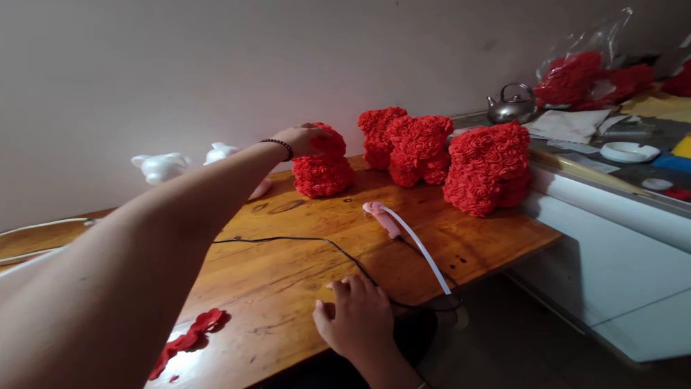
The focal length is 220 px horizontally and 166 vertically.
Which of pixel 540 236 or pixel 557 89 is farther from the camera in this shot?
pixel 557 89

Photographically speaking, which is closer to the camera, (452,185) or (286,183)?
(452,185)

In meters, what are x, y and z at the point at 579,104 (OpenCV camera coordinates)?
(0.840, -0.434, 0.673)

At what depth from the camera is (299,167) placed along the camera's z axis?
56.4 cm

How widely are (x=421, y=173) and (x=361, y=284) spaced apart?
1.302 feet

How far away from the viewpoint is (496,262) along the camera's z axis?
354 millimetres

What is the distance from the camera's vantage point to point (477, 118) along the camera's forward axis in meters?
0.772

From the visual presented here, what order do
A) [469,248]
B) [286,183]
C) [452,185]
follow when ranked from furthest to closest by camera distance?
1. [286,183]
2. [452,185]
3. [469,248]

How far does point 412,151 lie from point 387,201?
0.181 m

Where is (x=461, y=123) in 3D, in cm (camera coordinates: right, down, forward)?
(42.7, -35.0, 75.3)

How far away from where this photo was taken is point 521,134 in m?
0.369

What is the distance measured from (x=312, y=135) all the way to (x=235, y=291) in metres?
0.398

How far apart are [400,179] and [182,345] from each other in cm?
55.7

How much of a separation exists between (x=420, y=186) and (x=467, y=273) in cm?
32.9

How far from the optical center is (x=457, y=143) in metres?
0.386

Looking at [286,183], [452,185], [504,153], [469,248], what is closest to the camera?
[504,153]

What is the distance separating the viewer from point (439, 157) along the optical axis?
54.1 centimetres

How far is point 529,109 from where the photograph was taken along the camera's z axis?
1.977ft

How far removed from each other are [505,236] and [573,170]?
8.56 inches

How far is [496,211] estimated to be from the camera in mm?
471

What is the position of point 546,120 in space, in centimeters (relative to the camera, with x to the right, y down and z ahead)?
(59.4, -29.5, 57.0)

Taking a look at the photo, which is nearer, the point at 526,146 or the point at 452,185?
the point at 526,146

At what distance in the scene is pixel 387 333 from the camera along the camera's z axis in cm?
29.4
